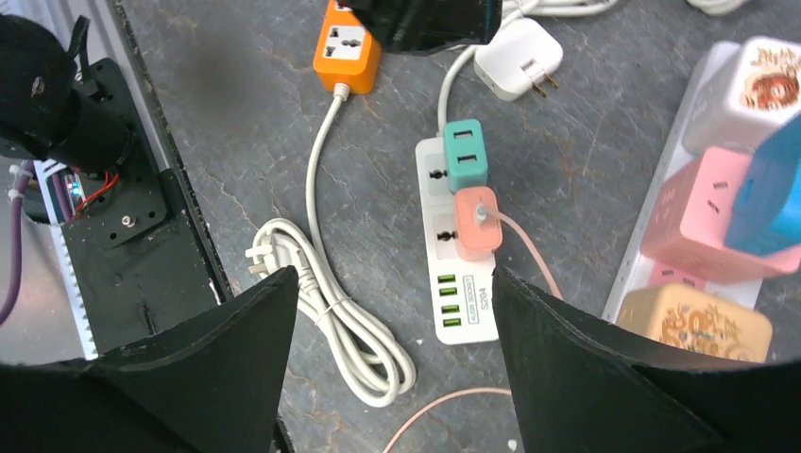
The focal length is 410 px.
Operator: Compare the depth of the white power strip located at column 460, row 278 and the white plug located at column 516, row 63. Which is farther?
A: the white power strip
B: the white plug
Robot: B: the white plug
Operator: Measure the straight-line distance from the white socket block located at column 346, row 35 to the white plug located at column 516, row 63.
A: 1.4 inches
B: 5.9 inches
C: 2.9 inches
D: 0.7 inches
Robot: B: 5.9 inches
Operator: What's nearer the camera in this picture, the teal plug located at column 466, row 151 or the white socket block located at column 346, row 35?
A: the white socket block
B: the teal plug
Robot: B: the teal plug
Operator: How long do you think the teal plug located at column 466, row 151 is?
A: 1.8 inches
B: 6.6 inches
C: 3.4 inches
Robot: A: 1.8 inches
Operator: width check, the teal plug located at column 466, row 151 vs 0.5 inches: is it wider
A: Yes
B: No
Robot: A: Yes
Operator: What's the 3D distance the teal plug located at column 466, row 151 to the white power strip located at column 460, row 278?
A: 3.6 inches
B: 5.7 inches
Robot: A: 3.6 inches
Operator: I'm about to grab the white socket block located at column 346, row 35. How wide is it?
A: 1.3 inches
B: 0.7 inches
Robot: A: 1.3 inches
